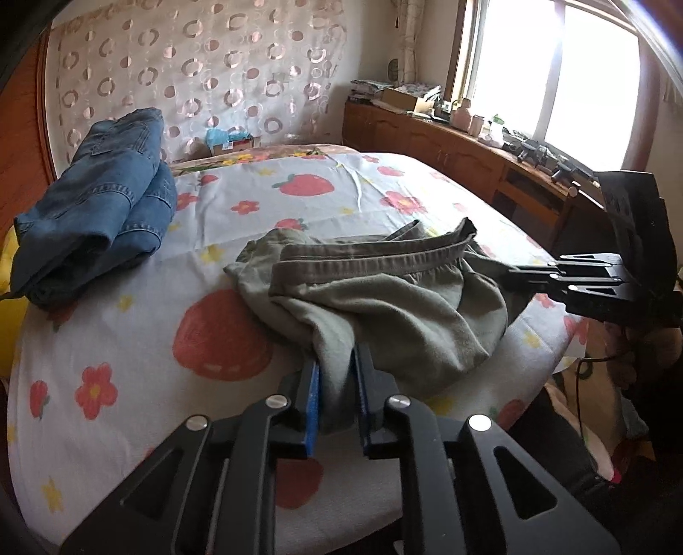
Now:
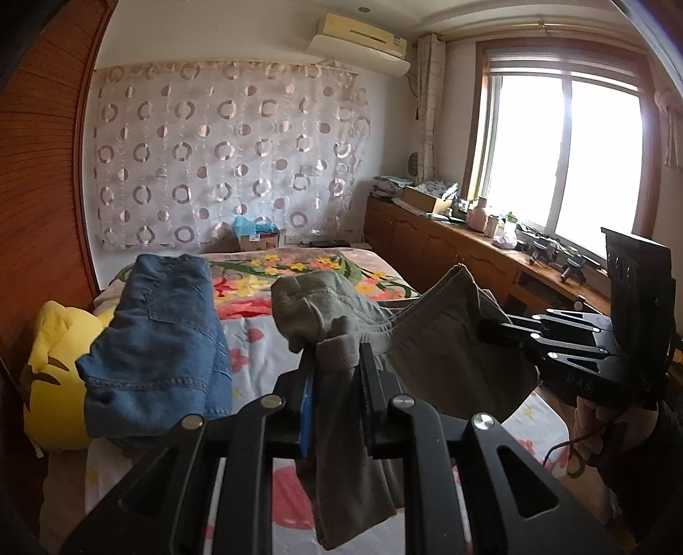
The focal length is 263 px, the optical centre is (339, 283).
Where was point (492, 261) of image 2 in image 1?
[478, 157]
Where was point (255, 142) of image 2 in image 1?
[223, 55]
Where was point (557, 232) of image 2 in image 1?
[546, 140]
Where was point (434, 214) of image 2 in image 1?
[416, 112]
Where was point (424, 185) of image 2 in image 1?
[405, 87]
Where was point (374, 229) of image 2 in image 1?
[353, 132]
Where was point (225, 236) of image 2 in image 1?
[198, 150]
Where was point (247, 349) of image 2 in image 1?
[197, 190]
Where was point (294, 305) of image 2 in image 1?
moved
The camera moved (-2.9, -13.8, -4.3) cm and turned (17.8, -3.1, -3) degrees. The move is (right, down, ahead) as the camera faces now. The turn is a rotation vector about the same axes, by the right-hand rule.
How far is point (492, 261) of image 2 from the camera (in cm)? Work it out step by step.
Match in image 1: (478, 157)
Lens distortion: too large to triangulate
Depth: about 130.0 cm
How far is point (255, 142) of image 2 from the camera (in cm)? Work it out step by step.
Match in image 1: (223, 55)
Lens distortion: too large to triangulate
Depth: about 167.1 cm
